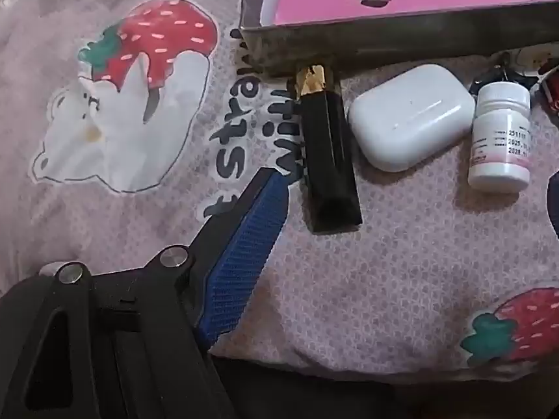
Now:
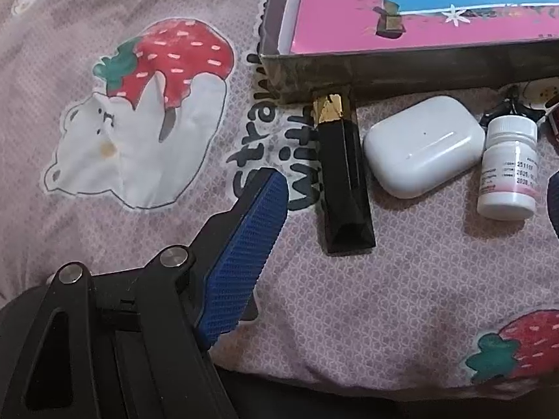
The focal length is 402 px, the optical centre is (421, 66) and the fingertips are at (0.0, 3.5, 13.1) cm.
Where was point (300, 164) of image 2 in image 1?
[284, 139]
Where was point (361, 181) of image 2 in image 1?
[346, 156]
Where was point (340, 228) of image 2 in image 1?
[323, 203]
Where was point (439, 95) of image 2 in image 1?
[426, 63]
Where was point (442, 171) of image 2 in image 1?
[431, 142]
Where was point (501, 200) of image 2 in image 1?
[493, 171]
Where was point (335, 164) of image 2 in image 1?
[318, 137]
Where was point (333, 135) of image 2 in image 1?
[316, 109]
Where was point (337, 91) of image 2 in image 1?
[319, 62]
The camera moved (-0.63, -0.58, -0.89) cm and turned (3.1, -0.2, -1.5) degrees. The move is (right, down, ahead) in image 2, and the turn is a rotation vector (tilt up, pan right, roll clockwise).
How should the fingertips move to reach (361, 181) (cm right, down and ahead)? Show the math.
Match in image 1: (346, 156)
Lens distortion: small
With the camera's turn undone = (346, 156) rotated by (-3.1, 0.2, 1.5) degrees = (344, 177)
Shift in x = 344 − 361 = -17 px
Pixels from centre = 344 − 421 = -77 px
Depth = (focal length × move right − pixels from centre × move ahead) ÷ shift = (402 × (-0.63) − (-77) × (-0.89)) ÷ (-17) = (-253.26 − 68.53) ÷ (-17) = -321.79 ÷ (-17) = 18.9 cm
Right of the camera ≈ -2.9 cm
Down from the camera ≈ 5.6 cm
From the fingertips = (right, down, depth) − fingertips = (-2.9, 5.6, 18.9) − (0.0, 3.5, 13.1) = (-2.9, 2.1, 5.8) cm
Between the fingers? no
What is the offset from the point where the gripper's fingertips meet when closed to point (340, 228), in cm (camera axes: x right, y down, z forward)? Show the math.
Match in image 1: (323, 203)
Lens distortion: large, but it has little effect on this depth
With the camera's turn undone = (323, 203) rotated by (-3.1, 0.2, 1.5) degrees = (319, 225)
Shift in x = 319 − 340 = -21 px
Pixels from centre = 319 − 421 = -102 px
Depth = (focal length × move right − pixels from centre × move ahead) ÷ shift = (402 × (-0.63) − (-102) × (-0.89)) ÷ (-21) = (-253.26 − 90.78) ÷ (-21) = -344.04 ÷ (-21) = 16.4 cm
Right of the camera ≈ -3.6 cm
Down from the camera ≈ 7.1 cm
From the fingertips = (right, down, depth) − fingertips = (-3.6, 7.1, 16.4) − (0.0, 3.5, 13.1) = (-3.6, 3.6, 3.3) cm
Between the fingers? no
